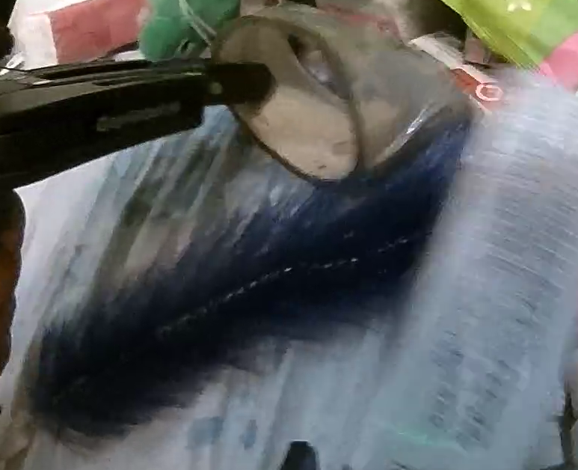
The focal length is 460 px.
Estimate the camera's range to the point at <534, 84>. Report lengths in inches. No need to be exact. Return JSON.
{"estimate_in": 4}
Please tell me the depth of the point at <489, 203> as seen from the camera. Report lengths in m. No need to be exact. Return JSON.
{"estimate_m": 0.09}
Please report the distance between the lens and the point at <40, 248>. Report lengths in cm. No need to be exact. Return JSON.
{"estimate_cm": 27}
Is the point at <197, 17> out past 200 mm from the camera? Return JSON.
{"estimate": true}
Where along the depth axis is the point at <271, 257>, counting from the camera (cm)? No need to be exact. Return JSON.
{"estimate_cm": 18}
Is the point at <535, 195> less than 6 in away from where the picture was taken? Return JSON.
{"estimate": true}
